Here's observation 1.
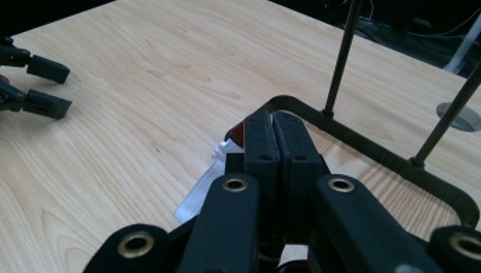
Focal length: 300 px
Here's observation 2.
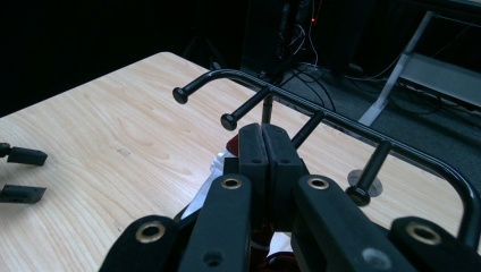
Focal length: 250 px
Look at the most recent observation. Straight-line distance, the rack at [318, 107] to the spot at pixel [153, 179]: 26.6 cm.
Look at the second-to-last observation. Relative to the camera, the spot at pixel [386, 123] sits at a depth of 33.4 cm.
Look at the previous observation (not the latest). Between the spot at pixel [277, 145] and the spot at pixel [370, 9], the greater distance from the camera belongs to the spot at pixel [370, 9].
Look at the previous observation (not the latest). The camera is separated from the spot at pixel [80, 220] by 25.4 cm.
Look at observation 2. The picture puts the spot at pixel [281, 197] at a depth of 8.0 cm.
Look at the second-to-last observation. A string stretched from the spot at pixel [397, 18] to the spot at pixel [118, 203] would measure 175.6 cm.
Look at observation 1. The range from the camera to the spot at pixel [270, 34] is 46.0 cm.
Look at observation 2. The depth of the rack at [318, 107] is 17.2 cm.
